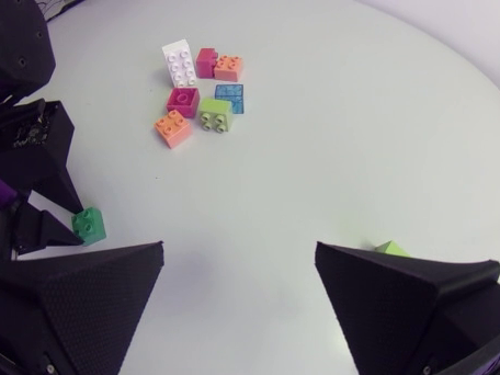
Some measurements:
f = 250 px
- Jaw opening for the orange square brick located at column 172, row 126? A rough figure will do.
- 0.03 m.
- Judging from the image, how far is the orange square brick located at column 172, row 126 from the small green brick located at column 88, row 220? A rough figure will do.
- 0.14 m.
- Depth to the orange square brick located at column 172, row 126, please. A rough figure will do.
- 0.26 m.
